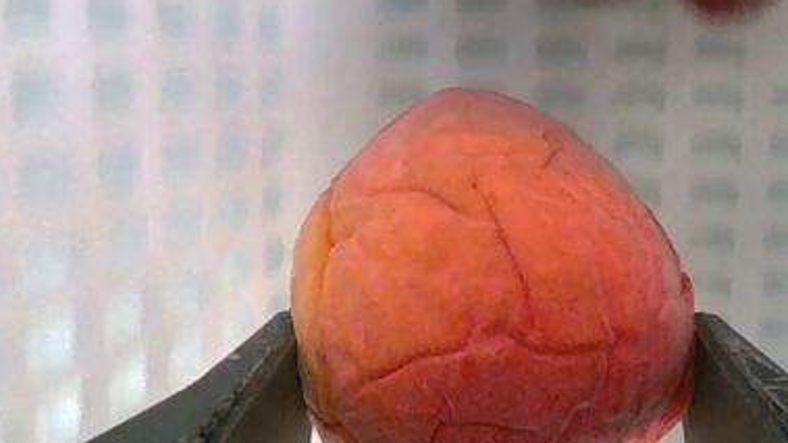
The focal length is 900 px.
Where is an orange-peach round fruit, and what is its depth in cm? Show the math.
Location: (489, 281)
Endpoints: (323, 442), (633, 194)
Size in pixels = sqrt((633 - 323)^2 + (442 - 194)^2) = 397 px
True size ≈ 5.6 cm
Distance = focal length * true size / size in pixels = 900 * 5.6 / 397 = 12.7 cm
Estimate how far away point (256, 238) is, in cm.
15.9
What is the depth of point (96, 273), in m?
0.120
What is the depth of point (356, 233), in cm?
12.1
